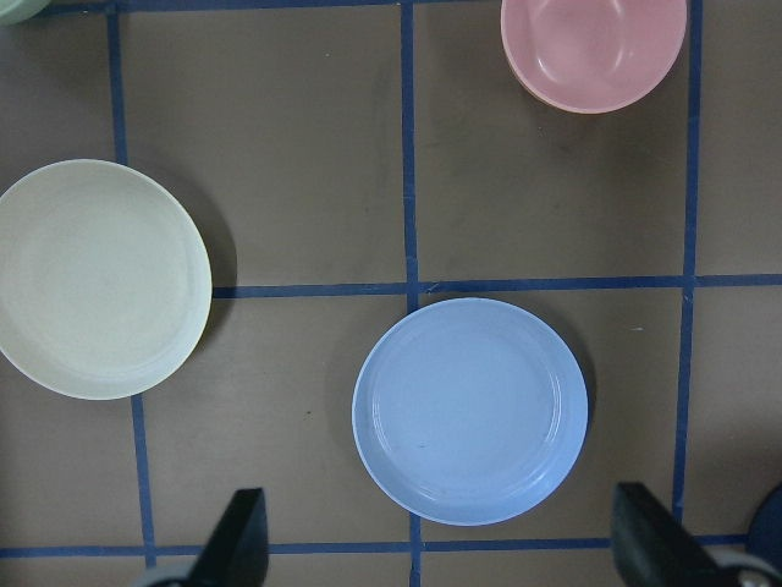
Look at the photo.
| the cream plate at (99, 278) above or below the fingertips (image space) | Above |
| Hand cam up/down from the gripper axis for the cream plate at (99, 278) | Up |
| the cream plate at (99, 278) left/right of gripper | Left |
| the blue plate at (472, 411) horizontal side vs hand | Right |
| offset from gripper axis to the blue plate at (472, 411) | 5.7 centimeters right, 8.4 centimeters down |
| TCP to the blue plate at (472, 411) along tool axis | 33.7 centimeters |
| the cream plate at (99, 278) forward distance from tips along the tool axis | 33.4 centimeters |
